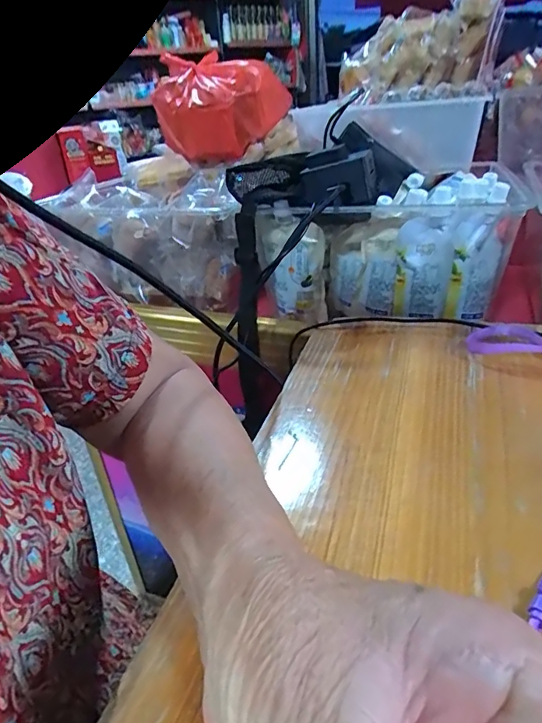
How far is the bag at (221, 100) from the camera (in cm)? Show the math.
Edges: (151, 100), (292, 100)
Physical size ≈ 24.6 cm
Size in the image = 292 - 151 = 141 px
Focal length ≈ 470 px
Depth = focal length · physical size / size in the image = 470 · 24.6 / 141 = 82.0 cm
